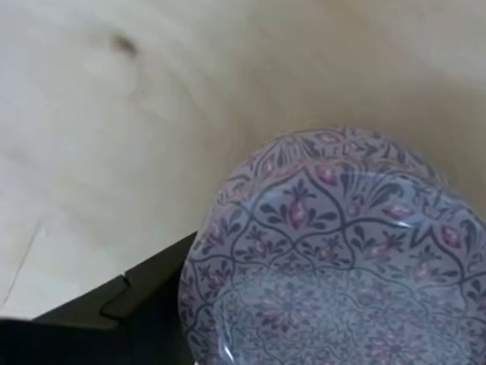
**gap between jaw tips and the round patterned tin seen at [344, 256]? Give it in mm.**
Roughly 46 millimeters

